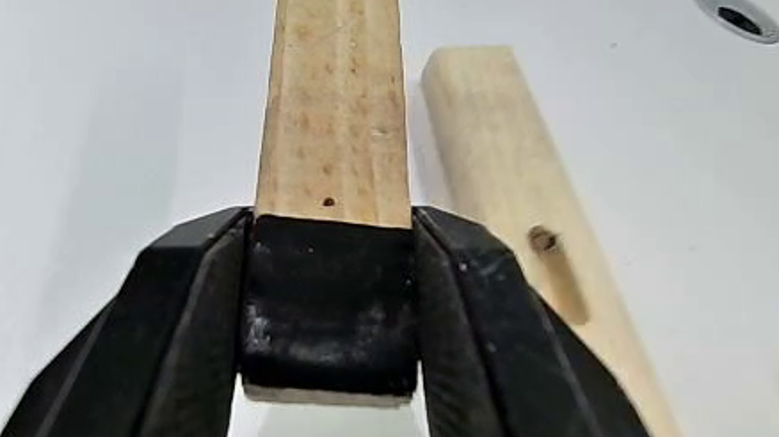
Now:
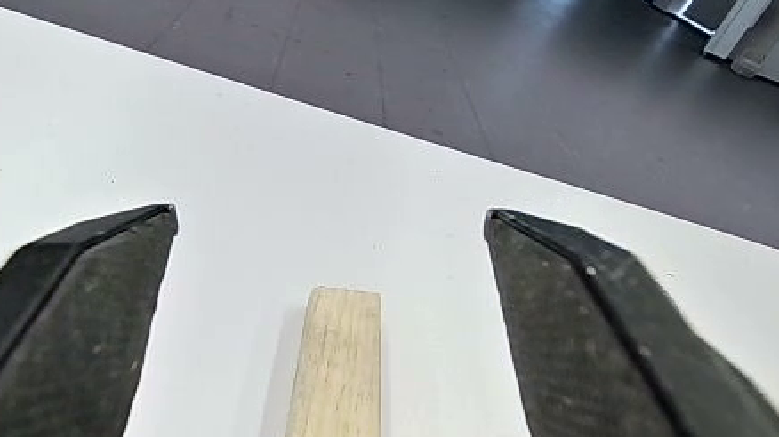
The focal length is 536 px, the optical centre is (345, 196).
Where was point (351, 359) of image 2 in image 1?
[509, 120]
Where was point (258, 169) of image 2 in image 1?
out of view
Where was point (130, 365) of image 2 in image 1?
on the gripper
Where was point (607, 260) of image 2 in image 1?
on the gripper
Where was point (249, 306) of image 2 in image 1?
hidden
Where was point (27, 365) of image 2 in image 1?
on the gripper
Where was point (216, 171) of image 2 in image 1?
out of view
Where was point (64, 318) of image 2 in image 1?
on the gripper
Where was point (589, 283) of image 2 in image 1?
on the gripper
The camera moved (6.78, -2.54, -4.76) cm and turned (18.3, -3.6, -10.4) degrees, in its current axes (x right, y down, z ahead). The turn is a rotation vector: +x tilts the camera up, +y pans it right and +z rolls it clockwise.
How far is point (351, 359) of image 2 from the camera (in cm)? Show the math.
In image 1: (509, 120)
Lens distortion: small
Corrected for the turn = (509, 120) rotated by (-18.3, 3.6, 10.4) degrees = (545, 328)
Disparity in x = 545 - 351 = 194 px
Pixels from centre = 545 - 345 = 200 px
Depth = (focal length × move right - pixels from centre × move ahead) / disparity = (536 × 6.78 - 200 × (-4.76)) / 194 = (3634.08 - (-952)) / 194 = 4586.08 / 194 = 23.6 cm
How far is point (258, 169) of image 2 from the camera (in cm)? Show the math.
In image 1: out of view, so can't triangulate
Depth by eye ≈ 36.2 cm
